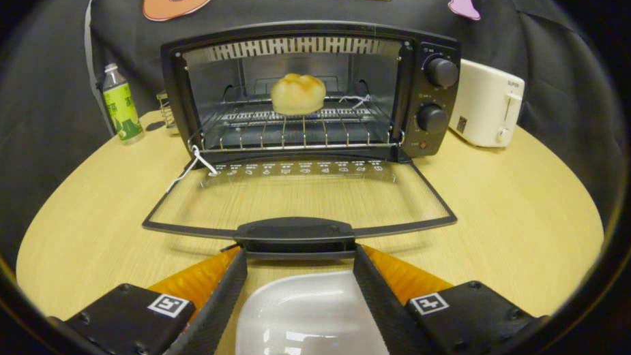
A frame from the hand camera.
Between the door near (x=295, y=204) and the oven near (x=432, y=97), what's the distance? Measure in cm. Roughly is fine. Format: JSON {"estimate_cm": 21}
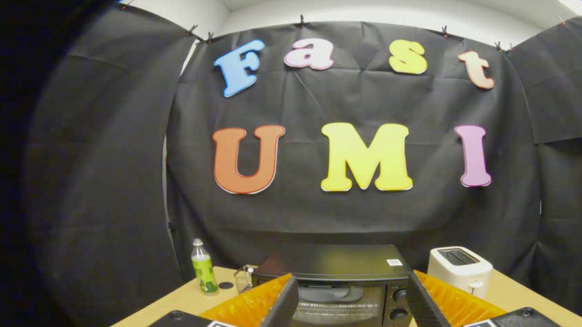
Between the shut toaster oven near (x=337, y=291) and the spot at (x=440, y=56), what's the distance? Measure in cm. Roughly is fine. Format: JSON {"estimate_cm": 127}
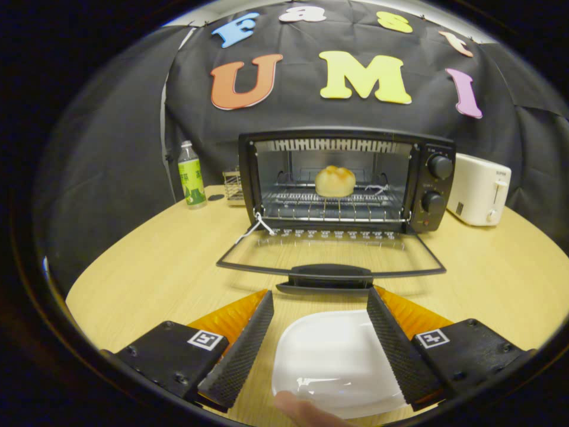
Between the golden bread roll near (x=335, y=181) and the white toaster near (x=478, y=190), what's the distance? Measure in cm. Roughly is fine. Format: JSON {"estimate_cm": 31}
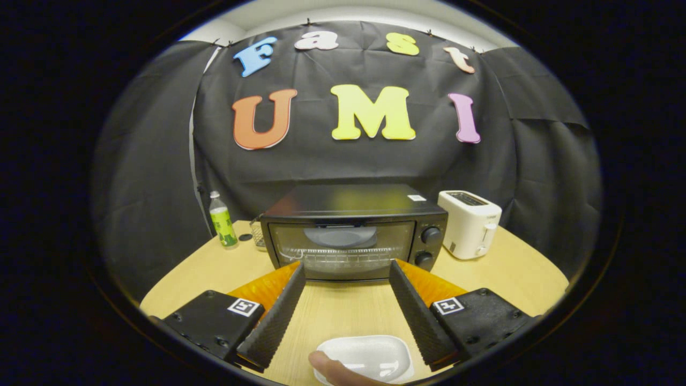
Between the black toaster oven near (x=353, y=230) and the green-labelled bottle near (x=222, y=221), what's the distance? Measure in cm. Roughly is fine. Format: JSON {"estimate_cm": 40}
